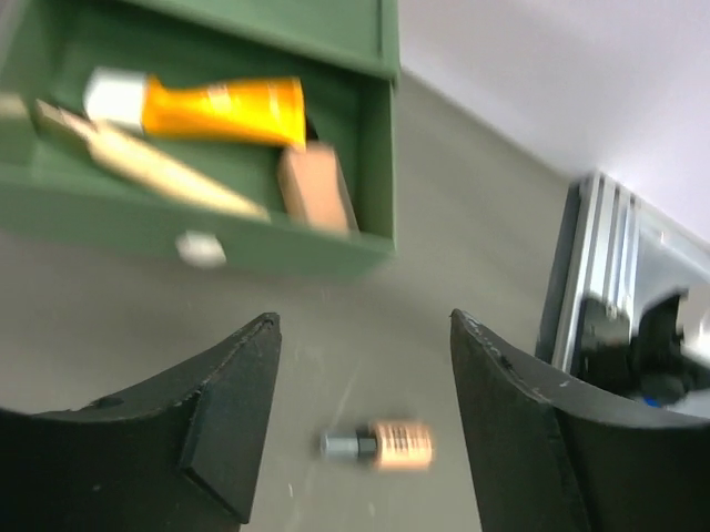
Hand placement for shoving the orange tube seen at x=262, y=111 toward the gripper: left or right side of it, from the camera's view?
Left.

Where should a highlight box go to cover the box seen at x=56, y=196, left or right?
Left.

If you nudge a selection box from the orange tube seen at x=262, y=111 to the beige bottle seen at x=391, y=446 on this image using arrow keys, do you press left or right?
Right.

